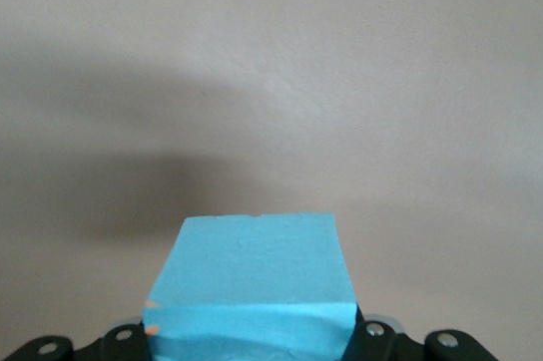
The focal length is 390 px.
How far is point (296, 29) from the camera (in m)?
0.30
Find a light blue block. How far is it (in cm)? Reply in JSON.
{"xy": [250, 306], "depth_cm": 10.7}
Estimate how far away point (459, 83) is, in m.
0.33
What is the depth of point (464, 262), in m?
0.36
